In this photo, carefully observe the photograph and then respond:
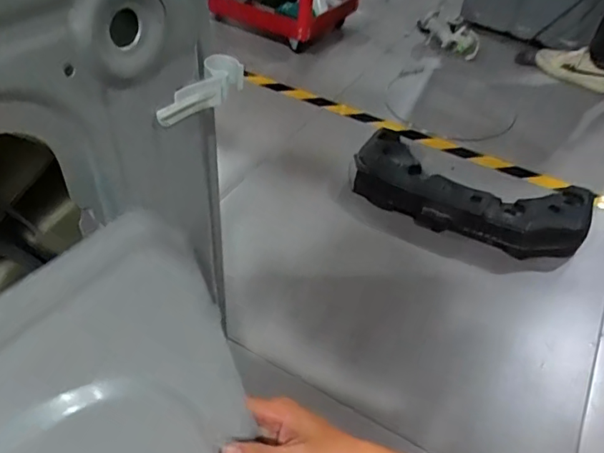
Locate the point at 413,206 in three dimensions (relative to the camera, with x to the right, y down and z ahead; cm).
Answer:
(23.6, -4.3, 108.8)

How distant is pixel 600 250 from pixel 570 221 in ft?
0.285

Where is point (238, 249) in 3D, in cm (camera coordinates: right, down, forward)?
(-12.9, 4.6, 105.1)

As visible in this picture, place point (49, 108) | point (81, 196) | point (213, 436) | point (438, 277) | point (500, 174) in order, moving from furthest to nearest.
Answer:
point (500, 174) > point (438, 277) > point (213, 436) > point (81, 196) > point (49, 108)

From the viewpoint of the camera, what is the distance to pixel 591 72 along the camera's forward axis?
1.534 meters

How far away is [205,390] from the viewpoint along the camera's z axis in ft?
1.127

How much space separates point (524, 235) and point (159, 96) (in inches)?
34.64

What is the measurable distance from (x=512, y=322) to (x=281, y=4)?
1.246 meters

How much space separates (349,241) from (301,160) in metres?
0.397

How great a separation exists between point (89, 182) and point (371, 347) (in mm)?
688

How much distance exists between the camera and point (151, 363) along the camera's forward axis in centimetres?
30.0

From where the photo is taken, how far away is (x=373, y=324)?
940 mm

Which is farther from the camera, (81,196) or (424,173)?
(424,173)

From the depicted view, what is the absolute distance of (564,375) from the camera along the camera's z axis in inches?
35.18

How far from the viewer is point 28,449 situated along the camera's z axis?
0.255 metres

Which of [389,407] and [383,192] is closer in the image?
[389,407]

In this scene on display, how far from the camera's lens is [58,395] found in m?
0.261

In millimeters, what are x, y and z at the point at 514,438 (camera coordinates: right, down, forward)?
(335, 332, 810)

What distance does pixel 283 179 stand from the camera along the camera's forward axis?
3.686ft

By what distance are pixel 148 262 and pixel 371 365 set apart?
25.59 inches

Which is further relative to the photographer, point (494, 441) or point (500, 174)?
point (500, 174)

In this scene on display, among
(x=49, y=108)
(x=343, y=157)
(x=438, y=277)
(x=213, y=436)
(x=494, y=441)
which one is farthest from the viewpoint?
(x=343, y=157)

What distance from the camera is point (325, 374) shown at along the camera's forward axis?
84.9 centimetres
